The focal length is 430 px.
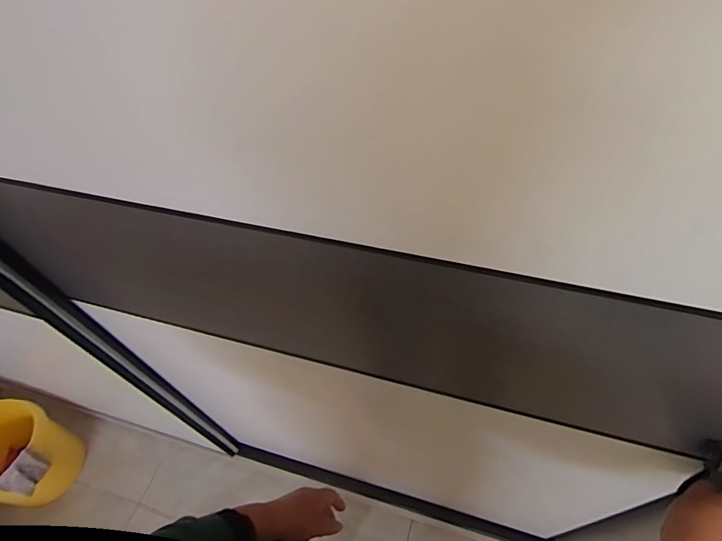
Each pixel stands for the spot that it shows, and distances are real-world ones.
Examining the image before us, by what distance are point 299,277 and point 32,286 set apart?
47.9cm

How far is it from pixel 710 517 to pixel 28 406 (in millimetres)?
1416

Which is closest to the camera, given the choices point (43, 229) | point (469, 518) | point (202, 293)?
point (43, 229)

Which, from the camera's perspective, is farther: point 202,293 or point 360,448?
point 360,448

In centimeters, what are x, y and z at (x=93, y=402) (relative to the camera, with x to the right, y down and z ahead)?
(-76.8, 38.0, 126.9)

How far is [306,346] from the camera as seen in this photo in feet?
3.411

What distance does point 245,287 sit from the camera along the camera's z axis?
943 mm

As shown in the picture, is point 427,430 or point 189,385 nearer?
point 189,385

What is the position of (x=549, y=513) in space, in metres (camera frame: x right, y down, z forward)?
(0.440, 0.566, 1.000)

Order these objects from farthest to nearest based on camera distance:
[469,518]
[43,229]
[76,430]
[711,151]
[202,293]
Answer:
[76,430] > [469,518] > [202,293] > [43,229] > [711,151]

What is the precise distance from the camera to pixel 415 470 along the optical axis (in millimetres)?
1138

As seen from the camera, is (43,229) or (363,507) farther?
(363,507)

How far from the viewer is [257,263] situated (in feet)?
3.089

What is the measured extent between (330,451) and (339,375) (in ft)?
0.684

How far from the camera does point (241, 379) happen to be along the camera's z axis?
1.020 m

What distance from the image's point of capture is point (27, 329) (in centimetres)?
113.2

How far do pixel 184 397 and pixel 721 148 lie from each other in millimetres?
1022

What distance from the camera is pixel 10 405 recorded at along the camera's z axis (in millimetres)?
1151

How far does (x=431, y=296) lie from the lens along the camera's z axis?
3.465ft

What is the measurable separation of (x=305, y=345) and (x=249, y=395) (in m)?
0.181

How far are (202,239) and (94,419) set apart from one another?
2.651 feet

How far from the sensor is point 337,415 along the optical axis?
1130 millimetres

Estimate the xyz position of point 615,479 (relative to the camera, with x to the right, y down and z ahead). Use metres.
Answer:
(0.553, 0.455, 0.929)
